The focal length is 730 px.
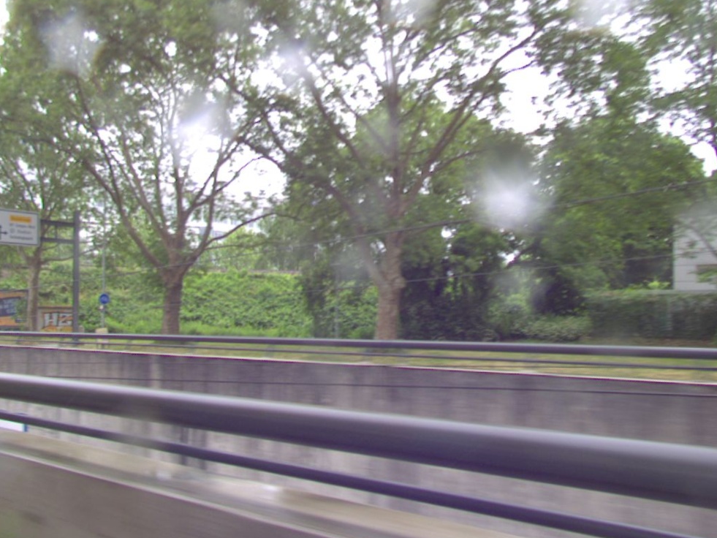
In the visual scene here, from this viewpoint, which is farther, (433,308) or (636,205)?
(433,308)

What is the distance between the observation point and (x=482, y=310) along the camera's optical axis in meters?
41.5

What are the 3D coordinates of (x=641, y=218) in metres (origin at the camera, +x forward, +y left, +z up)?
(31.37, -11.85, 2.06)

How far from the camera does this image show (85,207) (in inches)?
2031

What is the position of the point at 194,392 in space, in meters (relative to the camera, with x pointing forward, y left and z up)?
(14.91, 3.42, -2.49)

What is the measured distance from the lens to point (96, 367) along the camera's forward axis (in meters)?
17.2

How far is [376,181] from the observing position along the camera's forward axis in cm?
2990

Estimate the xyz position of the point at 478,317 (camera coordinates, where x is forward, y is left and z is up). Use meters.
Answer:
(42.65, -6.93, -2.76)

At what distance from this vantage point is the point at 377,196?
3001 centimetres

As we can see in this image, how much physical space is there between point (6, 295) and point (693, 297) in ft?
150

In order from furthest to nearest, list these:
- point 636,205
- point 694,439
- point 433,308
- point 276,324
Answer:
point 276,324 > point 433,308 > point 636,205 > point 694,439

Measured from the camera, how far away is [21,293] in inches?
2089

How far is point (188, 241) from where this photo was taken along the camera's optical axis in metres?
41.9

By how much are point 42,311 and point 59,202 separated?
477 inches

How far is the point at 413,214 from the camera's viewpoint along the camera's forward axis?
34.6 m

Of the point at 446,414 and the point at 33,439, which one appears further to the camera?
the point at 33,439

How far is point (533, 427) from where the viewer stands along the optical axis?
10.3m

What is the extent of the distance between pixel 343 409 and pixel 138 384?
6045 mm

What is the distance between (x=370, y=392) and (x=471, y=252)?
2793 cm

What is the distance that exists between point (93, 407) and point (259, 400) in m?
5.80

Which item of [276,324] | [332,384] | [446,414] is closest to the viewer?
[446,414]

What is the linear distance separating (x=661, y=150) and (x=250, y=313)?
3714 centimetres

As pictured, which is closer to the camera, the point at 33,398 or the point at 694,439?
the point at 694,439
